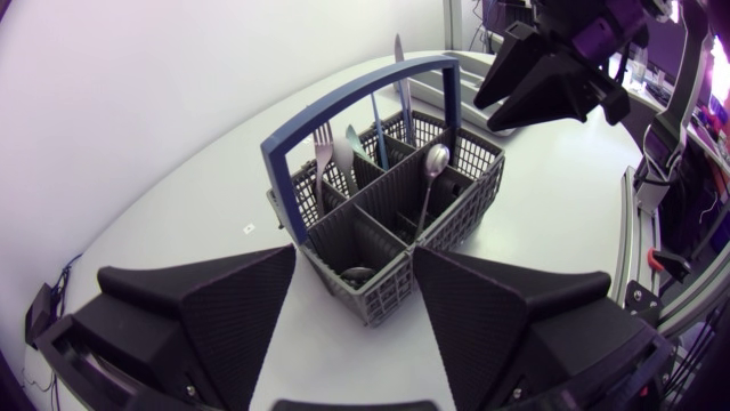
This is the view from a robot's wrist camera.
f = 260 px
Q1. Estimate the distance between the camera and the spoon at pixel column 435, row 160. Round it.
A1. about 26 centimetres

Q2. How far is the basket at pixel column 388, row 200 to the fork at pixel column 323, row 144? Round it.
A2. about 9 centimetres

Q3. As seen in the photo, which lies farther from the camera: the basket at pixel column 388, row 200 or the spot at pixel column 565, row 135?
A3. the spot at pixel column 565, row 135

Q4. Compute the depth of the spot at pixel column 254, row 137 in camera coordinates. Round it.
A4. about 59 centimetres

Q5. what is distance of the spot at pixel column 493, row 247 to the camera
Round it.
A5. about 29 centimetres

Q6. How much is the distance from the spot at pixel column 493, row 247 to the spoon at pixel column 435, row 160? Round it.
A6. about 14 centimetres

